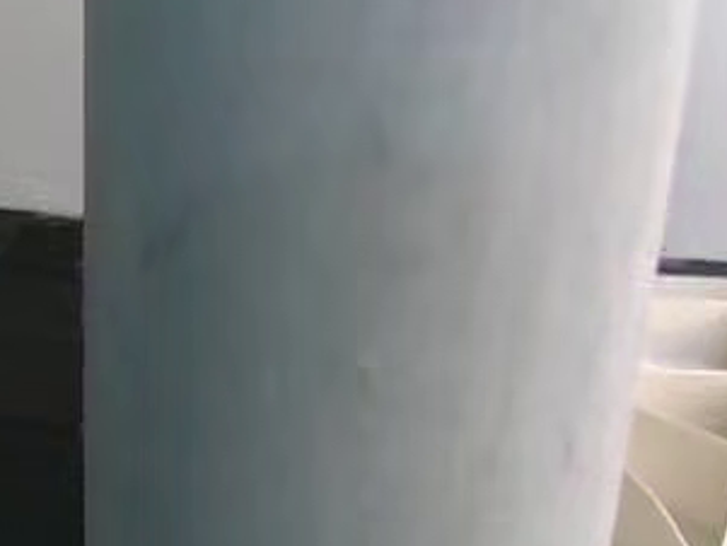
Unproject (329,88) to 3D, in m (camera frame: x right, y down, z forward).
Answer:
(-0.002, -0.009, 0.051)

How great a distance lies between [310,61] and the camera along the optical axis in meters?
0.05

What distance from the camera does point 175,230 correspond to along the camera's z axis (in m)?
0.06

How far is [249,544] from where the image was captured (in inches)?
2.15

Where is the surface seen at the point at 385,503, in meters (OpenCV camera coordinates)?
(0.001, 0.013, 0.054)

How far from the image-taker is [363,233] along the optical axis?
52 mm

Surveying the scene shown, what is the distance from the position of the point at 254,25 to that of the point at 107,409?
25mm

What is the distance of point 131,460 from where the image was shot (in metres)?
0.06

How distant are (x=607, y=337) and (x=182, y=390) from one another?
2.5 centimetres

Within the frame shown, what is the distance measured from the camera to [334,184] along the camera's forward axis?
0.05 meters

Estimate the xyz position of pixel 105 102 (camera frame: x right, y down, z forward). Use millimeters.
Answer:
(-16, -10, 58)

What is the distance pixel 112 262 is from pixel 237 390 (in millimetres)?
12

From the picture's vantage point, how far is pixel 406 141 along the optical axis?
0.05 m

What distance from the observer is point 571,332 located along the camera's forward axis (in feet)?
0.19

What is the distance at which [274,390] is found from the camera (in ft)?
0.18

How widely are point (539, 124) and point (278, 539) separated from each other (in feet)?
0.09

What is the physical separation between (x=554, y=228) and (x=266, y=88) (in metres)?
0.02
